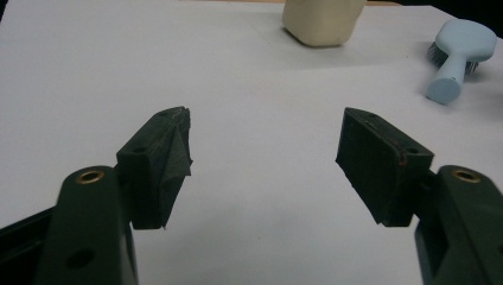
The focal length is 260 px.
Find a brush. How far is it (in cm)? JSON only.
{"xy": [463, 45], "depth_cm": 33.7}
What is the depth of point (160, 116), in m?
0.10
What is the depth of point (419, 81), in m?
0.32
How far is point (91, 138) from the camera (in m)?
0.18
